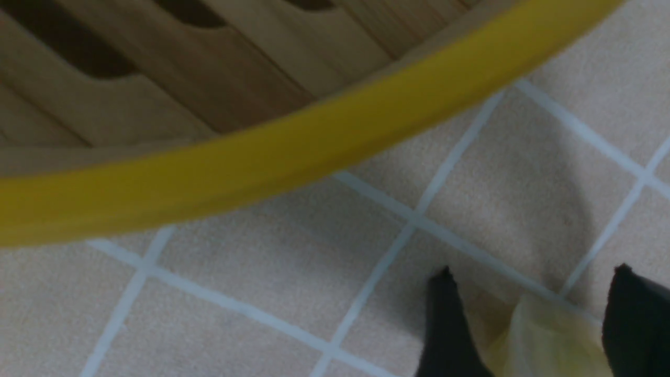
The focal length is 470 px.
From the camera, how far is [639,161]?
0.12m

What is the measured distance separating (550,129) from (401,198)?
1.61 inches

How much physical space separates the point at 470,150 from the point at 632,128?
4.3 centimetres

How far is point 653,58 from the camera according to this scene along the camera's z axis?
118mm

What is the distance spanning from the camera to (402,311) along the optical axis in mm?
121

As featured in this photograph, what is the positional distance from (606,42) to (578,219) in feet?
0.14

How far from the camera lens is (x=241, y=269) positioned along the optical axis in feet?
0.36

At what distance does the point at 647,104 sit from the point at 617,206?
0.088 ft

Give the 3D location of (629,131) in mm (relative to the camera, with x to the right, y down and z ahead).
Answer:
(72, -17, 121)

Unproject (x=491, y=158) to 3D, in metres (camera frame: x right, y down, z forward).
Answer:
(0.036, -0.009, 0.116)

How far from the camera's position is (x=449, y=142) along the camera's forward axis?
11.4 centimetres

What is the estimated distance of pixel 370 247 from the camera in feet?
0.38

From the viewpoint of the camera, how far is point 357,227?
0.11m

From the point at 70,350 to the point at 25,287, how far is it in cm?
1.7

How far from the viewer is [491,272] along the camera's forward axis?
0.12 m

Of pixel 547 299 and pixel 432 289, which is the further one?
pixel 547 299

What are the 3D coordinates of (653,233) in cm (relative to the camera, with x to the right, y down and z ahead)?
(8.3, 1.0, 12.9)

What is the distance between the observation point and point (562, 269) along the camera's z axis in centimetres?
12.6

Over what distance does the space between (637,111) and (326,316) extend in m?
0.09
